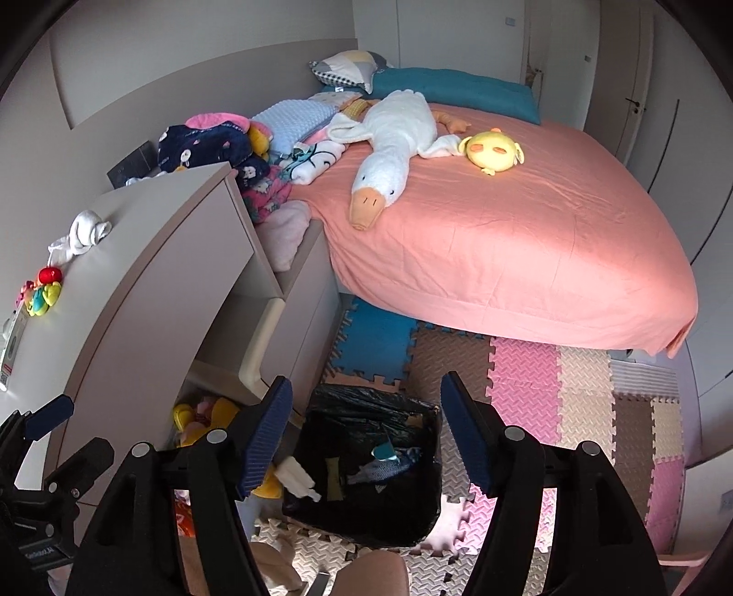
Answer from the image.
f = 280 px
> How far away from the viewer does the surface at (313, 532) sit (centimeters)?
Approx. 61.5cm.
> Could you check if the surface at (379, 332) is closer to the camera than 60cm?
No.
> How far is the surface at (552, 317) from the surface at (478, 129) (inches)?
Approx. 34.5in.
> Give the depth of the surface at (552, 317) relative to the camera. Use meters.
Approx. 0.768m.
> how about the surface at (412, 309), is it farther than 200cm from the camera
No.
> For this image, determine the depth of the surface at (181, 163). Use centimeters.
Approx. 51.3cm.
